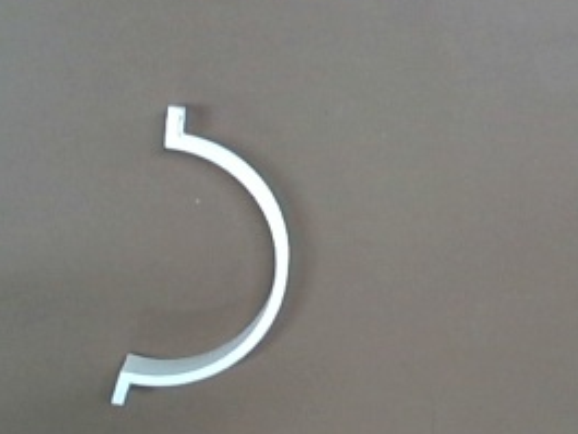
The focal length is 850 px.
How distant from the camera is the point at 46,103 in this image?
538 millimetres

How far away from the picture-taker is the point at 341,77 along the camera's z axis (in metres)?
0.53

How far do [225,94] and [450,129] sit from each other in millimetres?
145

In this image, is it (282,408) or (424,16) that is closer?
(424,16)

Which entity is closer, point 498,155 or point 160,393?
point 498,155

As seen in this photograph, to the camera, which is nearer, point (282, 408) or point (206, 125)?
point (206, 125)

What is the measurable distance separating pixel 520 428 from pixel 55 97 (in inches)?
14.80

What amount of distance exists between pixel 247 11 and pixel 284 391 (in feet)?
0.82

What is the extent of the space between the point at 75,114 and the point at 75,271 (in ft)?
0.33

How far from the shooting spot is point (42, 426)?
581mm

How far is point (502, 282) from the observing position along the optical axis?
556 mm

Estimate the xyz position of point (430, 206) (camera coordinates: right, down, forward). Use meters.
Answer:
(0.092, -0.007, 0.546)

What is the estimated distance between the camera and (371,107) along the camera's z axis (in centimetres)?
53.4

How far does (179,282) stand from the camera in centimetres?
55.9

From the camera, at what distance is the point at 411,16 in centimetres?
52.2

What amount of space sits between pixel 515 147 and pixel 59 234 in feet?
0.98

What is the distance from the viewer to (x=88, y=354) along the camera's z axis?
570 millimetres

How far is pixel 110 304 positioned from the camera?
1.847 feet

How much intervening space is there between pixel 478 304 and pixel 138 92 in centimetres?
26.0

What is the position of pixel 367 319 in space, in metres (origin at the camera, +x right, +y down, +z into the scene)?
(0.052, 0.067, 0.562)

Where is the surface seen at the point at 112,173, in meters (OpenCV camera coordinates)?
(-0.111, -0.028, 0.546)
